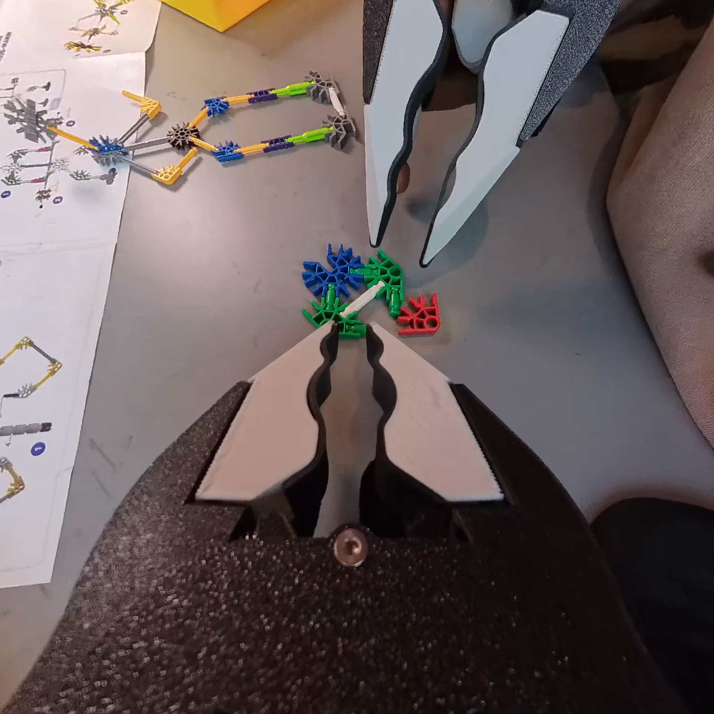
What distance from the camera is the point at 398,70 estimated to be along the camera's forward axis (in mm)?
133

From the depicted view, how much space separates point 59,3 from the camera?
280 mm

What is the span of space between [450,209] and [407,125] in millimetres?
43

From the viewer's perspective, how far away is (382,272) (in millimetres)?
186

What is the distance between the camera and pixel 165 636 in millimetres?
42

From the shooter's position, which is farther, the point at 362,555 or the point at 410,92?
the point at 410,92

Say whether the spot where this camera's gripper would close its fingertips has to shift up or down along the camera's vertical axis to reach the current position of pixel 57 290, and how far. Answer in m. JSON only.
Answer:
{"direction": "up", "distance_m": 0.027}

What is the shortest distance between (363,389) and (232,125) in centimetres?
22.9

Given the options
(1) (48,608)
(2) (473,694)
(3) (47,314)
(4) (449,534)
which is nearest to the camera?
(2) (473,694)

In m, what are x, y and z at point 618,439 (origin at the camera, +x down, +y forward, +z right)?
(0.043, 0.156, 0.136)

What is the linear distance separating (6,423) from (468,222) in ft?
0.96

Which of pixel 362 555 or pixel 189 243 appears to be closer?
pixel 362 555

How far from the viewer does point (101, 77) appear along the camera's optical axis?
0.25 meters

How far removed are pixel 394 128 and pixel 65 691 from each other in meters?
0.19

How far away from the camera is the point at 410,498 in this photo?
0.229 ft

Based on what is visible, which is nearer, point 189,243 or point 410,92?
point 410,92

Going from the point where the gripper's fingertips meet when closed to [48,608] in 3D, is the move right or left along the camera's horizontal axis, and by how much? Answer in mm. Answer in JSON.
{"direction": "left", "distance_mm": 137}

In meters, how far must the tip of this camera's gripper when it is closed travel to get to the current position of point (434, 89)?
0.20

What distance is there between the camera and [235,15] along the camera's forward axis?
26.3 centimetres

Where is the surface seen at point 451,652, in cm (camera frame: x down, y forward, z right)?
(4.0, 4.1, 1.3)

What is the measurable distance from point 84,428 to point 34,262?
12.0 centimetres

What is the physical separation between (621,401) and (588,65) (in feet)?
0.94

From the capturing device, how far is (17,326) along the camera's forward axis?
17.6 centimetres

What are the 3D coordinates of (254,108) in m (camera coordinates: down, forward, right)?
(-0.196, 0.236, -0.081)

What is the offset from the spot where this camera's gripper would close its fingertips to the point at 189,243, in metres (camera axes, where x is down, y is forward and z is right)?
(-0.060, 0.044, -0.110)

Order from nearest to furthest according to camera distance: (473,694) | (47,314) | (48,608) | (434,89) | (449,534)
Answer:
1. (473,694)
2. (449,534)
3. (48,608)
4. (47,314)
5. (434,89)

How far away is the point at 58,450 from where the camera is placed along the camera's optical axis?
6.09 inches
